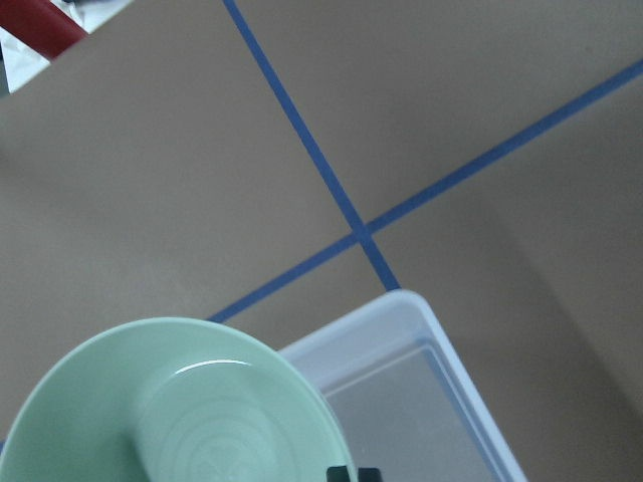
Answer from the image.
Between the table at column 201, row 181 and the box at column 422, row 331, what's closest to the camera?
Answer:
box
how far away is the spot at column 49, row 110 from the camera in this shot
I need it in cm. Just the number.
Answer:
54.7
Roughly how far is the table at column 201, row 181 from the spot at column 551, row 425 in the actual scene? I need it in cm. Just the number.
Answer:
34.6
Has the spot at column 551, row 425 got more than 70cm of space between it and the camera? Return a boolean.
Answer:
false
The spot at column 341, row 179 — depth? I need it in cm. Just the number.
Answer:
39.3
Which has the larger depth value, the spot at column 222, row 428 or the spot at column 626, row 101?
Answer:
spot at column 626, row 101
